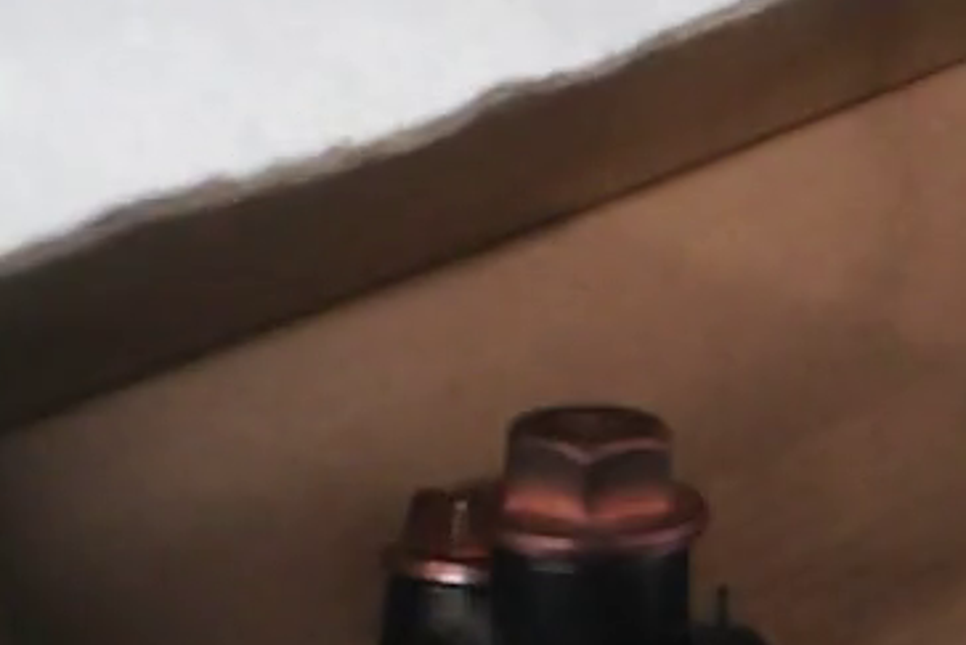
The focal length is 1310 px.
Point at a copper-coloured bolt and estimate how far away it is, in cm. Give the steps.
Location: (587, 479)
Opposite edges: (505, 481), (675, 481)
Size in pixels = 675 - 505 = 170 px
True size: about 1.4 cm
Distance from the camera = focal length * true size / size in pixels = 1310 * 1.4 / 170 = 10.8 cm
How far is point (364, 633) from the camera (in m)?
0.15
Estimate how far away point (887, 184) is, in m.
0.17
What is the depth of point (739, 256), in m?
0.16
